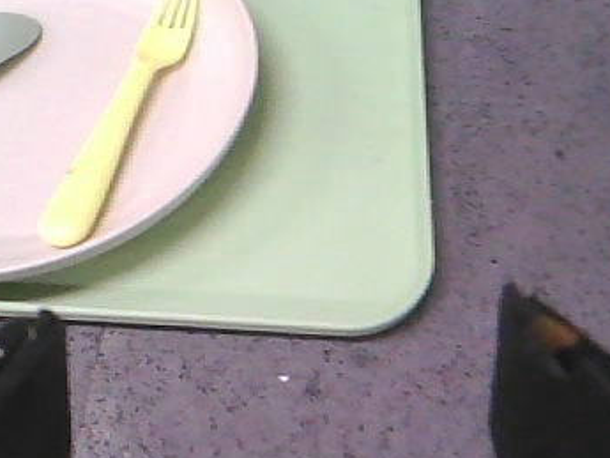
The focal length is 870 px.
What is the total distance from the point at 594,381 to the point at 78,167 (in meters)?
0.322

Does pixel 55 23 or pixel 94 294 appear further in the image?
pixel 55 23

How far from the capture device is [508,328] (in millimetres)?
111

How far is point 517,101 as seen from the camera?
1.353 feet

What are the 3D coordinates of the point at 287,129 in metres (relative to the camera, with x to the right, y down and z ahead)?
(-0.008, -0.046, 0.402)

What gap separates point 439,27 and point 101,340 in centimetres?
23.2

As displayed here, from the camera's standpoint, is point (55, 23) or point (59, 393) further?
point (55, 23)

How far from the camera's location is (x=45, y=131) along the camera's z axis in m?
0.404

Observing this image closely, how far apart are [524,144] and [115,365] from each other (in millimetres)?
202

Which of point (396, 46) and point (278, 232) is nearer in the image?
point (278, 232)

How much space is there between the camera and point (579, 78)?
0.420 meters

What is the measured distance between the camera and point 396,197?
14.88 inches

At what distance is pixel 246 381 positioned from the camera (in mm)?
333

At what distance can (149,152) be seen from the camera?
1.298 ft

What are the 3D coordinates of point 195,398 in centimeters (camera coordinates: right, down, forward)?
(-4.1, 6.2, 32.9)

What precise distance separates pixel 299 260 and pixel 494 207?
0.087 metres

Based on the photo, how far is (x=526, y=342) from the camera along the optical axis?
4.10 inches

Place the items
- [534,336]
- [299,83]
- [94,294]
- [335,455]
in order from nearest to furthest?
[534,336] < [335,455] < [94,294] < [299,83]

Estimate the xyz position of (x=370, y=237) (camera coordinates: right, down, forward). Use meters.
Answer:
(0.027, 0.003, 0.366)

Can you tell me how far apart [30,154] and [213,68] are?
0.319 ft

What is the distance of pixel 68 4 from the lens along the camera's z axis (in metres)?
0.451

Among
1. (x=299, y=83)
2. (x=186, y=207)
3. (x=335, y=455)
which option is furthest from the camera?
(x=299, y=83)

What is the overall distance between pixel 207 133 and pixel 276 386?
0.415ft
